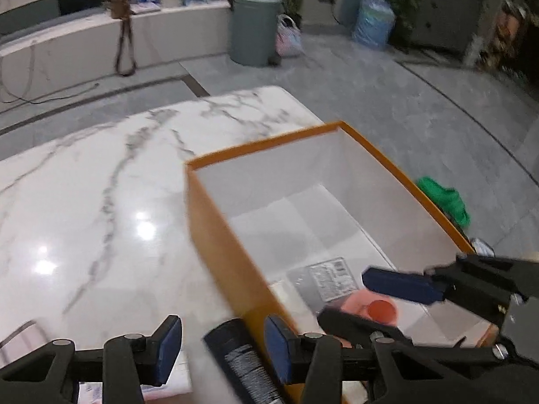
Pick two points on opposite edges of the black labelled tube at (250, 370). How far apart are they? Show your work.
Actual size ≈ 3.8 cm
Edge pixels: (230, 384), (265, 362)
Size in the image = √((265 − 230)² + (384 − 362)²) = 41 px
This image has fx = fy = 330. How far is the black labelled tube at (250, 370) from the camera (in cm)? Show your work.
Depth = focal length × actual size / size in the image = 330 × 3.8 / 41 = 30.6 cm
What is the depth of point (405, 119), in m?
1.363
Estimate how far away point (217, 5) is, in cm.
141.1
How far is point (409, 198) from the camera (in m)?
0.320
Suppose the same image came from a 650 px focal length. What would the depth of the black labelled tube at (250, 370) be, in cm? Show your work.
Depth = focal length × actual size / size in the image = 650 × 3.8 / 41 = 60.2 cm
